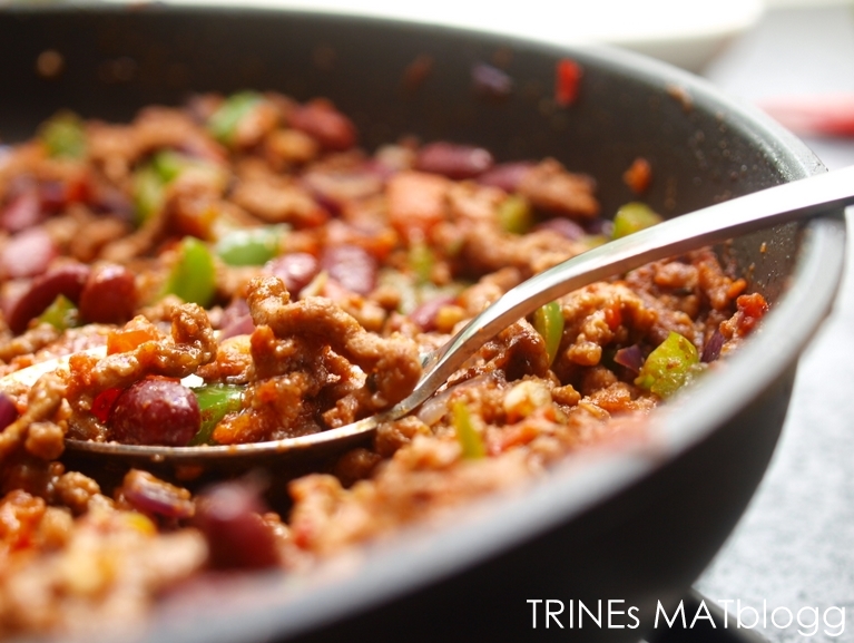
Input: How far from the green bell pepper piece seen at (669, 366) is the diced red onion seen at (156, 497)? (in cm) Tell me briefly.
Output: 8.8 centimetres or so.
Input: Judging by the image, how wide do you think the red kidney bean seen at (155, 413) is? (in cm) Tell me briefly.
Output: Close to 1.1 centimetres.
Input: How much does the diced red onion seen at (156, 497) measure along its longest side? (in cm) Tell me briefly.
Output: 1.1 centimetres end to end.
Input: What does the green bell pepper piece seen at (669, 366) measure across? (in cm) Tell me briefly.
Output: It measures about 1.1 centimetres.
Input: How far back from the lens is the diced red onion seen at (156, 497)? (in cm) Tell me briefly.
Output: Approximately 19.4 centimetres.
